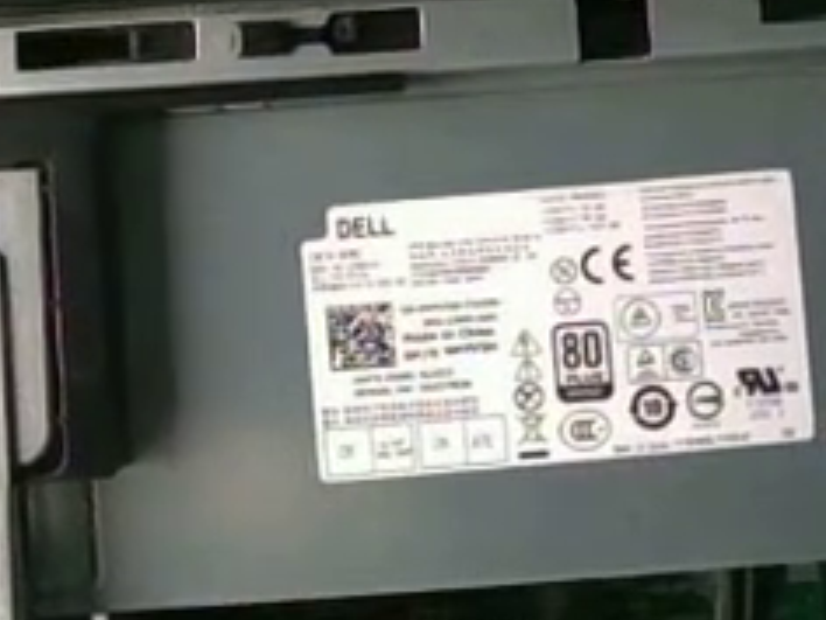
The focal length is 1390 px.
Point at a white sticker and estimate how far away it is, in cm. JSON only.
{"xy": [586, 320], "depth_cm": 21.5}
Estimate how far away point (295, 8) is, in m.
0.207
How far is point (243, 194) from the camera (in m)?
0.215
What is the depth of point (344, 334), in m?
0.215
